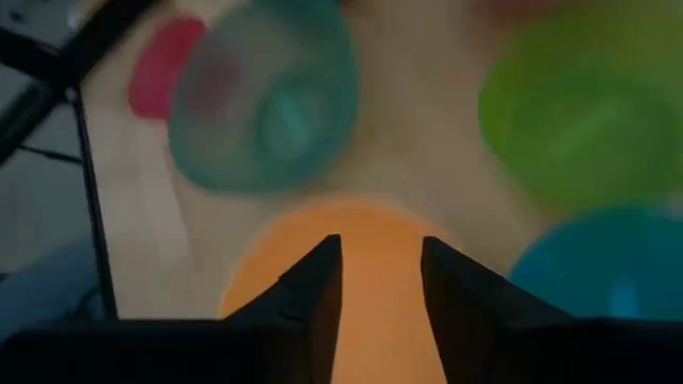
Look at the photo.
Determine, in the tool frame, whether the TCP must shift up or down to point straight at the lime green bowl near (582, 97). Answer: up
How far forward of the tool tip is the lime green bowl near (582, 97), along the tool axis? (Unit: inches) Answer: 5.2 in
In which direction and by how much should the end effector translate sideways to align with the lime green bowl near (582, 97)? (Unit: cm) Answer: 14.2 cm to the right
